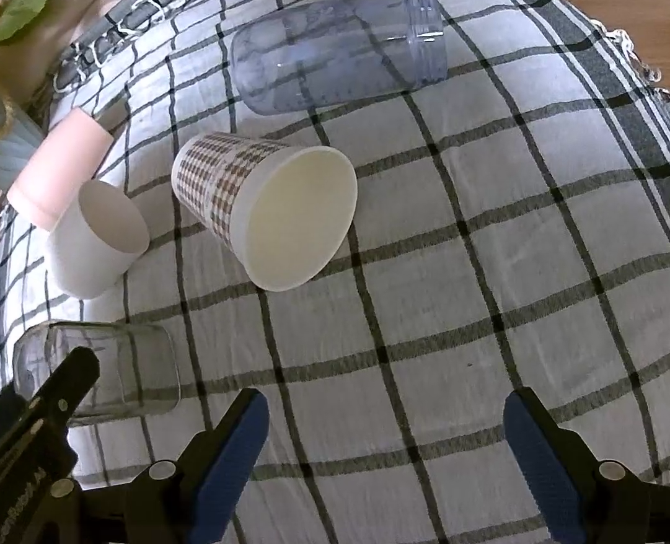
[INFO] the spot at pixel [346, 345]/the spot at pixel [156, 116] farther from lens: spot at pixel [156, 116]
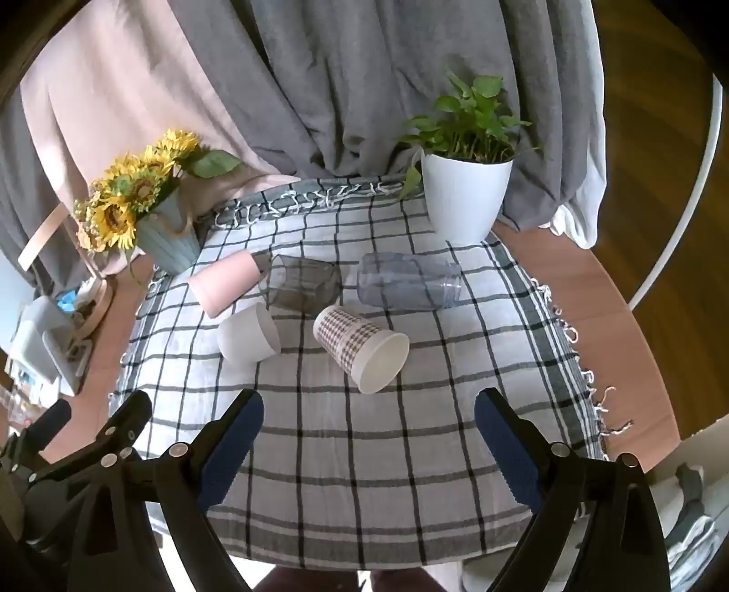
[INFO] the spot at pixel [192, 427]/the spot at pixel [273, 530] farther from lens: spot at pixel [192, 427]
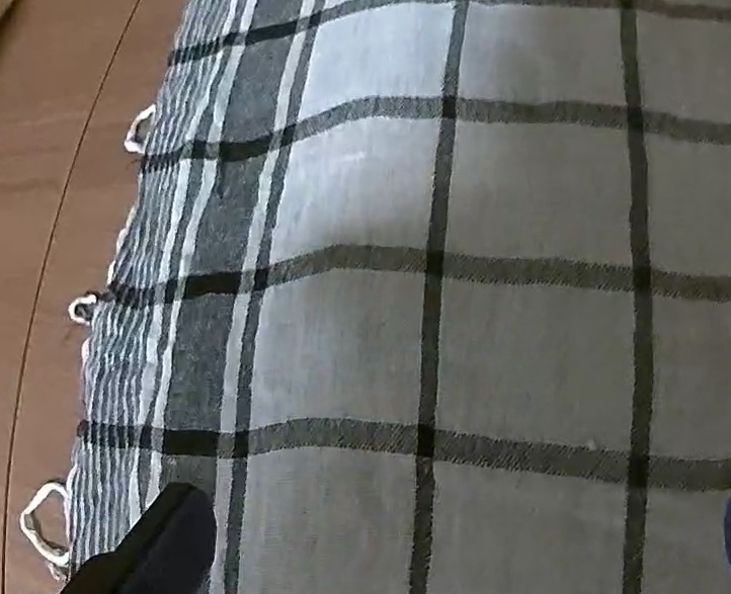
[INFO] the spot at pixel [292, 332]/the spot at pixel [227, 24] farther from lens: spot at pixel [227, 24]
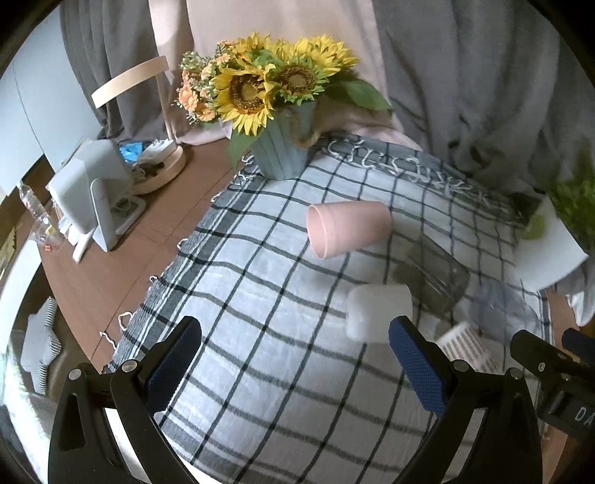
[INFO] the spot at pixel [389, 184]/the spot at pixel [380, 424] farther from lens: spot at pixel [389, 184]
